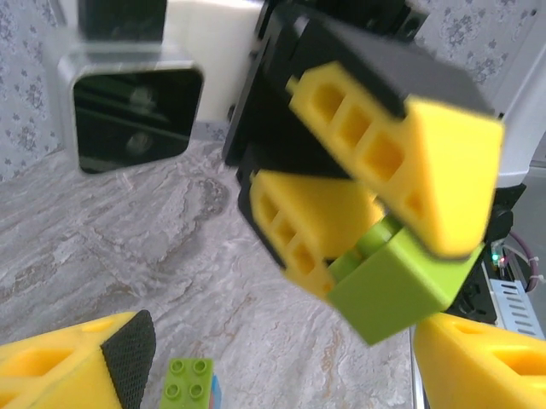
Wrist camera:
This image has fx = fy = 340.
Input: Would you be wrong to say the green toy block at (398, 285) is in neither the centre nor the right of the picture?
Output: Yes
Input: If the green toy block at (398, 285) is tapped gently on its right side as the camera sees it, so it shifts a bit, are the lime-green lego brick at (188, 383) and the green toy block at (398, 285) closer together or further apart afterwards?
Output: Closer together
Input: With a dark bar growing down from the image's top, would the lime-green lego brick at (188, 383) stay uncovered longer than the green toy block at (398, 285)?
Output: Yes
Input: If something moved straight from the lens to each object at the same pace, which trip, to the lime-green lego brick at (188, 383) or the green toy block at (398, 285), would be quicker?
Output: The green toy block
